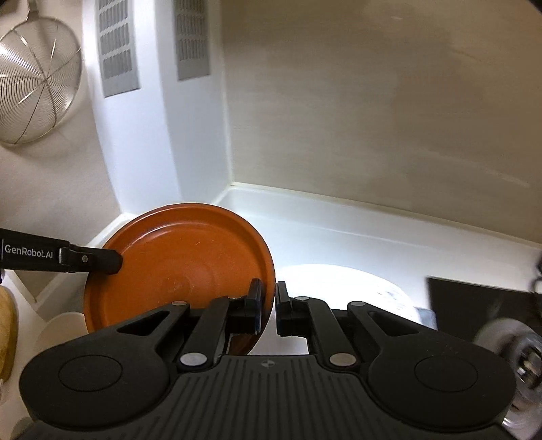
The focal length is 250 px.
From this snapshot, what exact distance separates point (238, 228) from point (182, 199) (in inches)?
7.91

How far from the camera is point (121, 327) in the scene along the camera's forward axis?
0.068 meters

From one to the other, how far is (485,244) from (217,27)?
0.584 metres

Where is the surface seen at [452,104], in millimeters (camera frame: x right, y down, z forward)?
(259, -179, 257)

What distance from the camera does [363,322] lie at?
0.075m

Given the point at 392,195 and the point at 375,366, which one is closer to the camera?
the point at 375,366

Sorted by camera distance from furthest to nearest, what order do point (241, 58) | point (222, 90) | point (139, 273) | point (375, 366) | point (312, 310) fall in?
1. point (222, 90)
2. point (241, 58)
3. point (139, 273)
4. point (312, 310)
5. point (375, 366)

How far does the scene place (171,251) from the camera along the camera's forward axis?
0.178m

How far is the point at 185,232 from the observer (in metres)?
0.185

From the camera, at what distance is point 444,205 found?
1.152 feet

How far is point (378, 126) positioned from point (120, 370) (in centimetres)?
38.7

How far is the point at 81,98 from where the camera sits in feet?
0.785

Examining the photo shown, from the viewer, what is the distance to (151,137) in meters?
0.295

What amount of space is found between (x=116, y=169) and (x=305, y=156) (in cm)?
31.0

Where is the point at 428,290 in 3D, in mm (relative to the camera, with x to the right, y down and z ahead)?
(236, 89, 316)

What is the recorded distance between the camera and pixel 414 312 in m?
0.252

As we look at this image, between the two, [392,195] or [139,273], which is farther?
[392,195]

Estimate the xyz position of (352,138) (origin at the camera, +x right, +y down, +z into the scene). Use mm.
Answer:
(125, -138, 351)

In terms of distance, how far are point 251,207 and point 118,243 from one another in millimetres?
318

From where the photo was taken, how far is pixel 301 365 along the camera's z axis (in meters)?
0.056

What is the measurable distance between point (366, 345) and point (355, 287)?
248mm

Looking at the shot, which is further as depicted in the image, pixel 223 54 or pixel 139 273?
pixel 223 54

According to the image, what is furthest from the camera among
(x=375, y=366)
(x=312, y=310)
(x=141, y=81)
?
(x=141, y=81)
